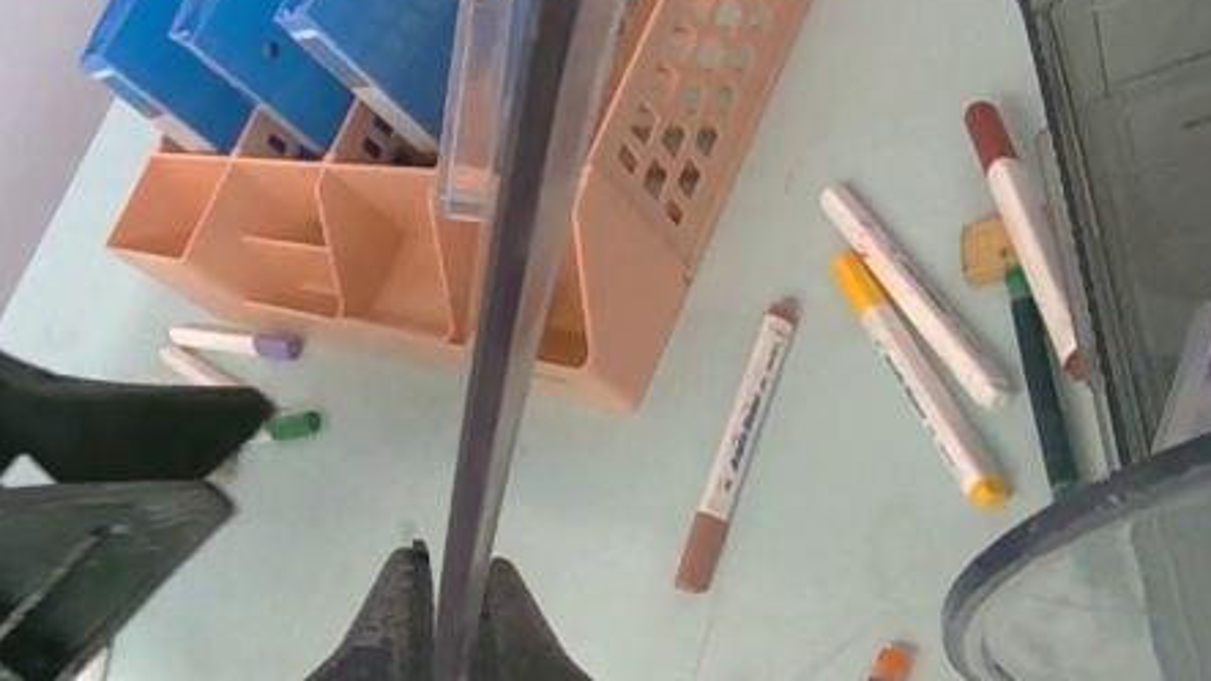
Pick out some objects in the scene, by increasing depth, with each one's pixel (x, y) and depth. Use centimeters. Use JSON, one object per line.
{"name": "yellow marker", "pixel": [974, 469], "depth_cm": 40.6}
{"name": "white marker", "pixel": [963, 354], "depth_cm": 42.3}
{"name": "white marker", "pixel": [1018, 195], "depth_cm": 42.3}
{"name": "small wooden block", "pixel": [985, 250], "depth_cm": 43.6}
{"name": "white marker", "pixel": [706, 540], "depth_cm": 46.2}

